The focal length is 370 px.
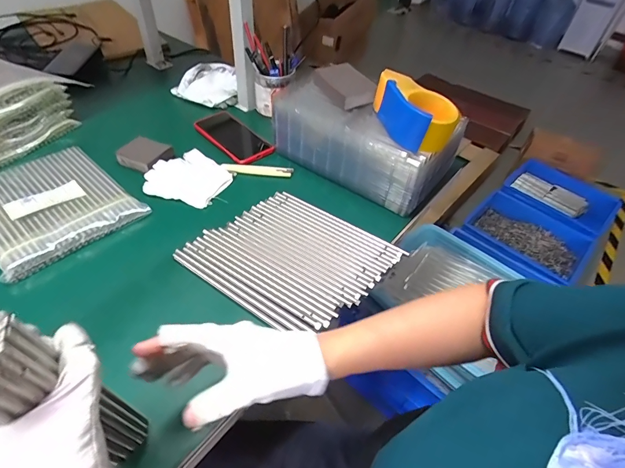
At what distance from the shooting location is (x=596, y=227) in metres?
1.366

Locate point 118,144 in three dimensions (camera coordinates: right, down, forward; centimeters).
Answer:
(-49.1, -22.6, 92.9)

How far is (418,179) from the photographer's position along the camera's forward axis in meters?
0.519

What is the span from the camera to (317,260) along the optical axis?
49.6 centimetres

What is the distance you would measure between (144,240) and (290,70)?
0.427 meters

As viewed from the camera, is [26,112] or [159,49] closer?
[26,112]

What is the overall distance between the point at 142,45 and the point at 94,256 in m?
0.601

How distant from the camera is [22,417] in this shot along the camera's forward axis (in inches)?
7.95

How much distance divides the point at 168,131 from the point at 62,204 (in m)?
0.466

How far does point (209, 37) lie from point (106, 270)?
1.796m

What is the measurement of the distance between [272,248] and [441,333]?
25.2 centimetres

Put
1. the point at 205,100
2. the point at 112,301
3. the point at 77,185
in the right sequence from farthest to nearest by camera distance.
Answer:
the point at 205,100 → the point at 77,185 → the point at 112,301

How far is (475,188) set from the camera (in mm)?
1723

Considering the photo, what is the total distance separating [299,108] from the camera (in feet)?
1.905

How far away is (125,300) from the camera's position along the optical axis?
0.438m

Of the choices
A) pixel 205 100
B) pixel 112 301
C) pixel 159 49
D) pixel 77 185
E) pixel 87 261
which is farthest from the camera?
pixel 159 49

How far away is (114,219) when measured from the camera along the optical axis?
0.518 meters

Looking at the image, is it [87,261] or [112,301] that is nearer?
[112,301]

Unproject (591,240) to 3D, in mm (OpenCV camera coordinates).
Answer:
(973, 21, 1279)

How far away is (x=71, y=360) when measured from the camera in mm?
220

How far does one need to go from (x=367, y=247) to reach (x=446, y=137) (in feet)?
0.635

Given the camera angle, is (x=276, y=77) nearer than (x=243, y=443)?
No

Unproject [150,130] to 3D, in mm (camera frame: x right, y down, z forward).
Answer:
(-411, -264, 933)
